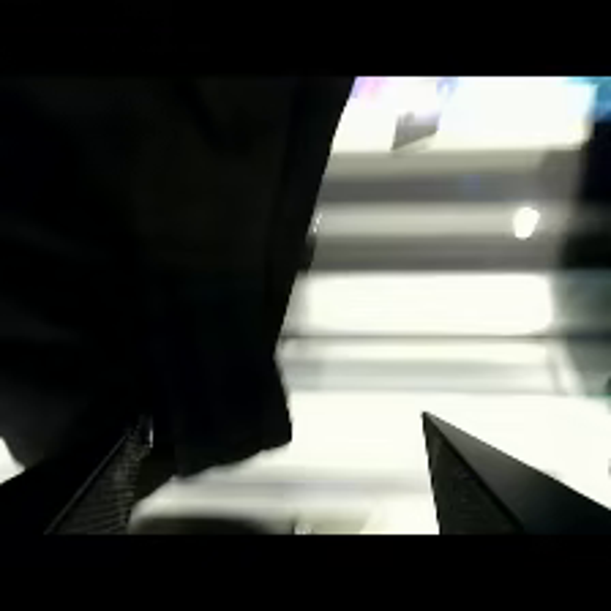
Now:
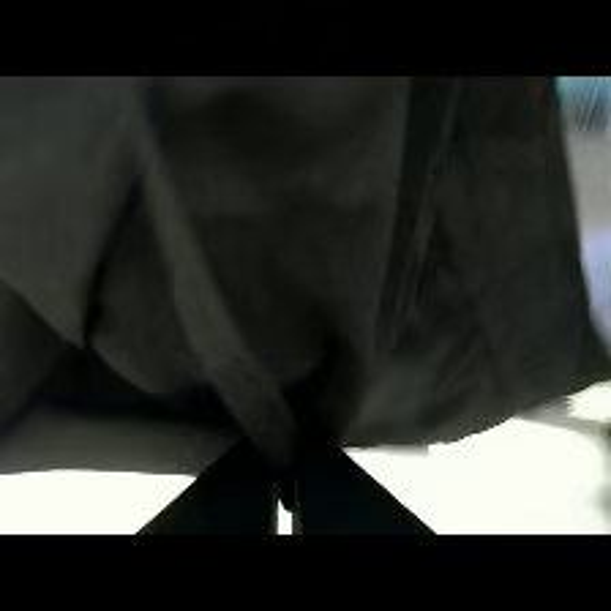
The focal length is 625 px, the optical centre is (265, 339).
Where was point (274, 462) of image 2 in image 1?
on the gripper
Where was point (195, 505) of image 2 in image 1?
on the gripper
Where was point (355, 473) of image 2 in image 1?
on the gripper
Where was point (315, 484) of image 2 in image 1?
on the gripper
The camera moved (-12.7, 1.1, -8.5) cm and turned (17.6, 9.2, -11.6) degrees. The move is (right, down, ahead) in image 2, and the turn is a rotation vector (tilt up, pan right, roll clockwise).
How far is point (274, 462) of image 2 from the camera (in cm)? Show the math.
In image 1: it moves with the camera, so can't triangulate
Estimated depth ≈ 13.7 cm
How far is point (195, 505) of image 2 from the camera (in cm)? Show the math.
In image 1: it moves with the camera, so can't triangulate
Estimated depth ≈ 11.2 cm
